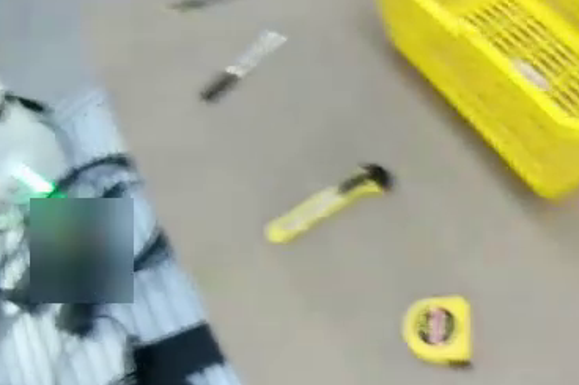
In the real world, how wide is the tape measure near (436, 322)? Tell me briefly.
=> The true width of the tape measure near (436, 322) is 6.1 cm.
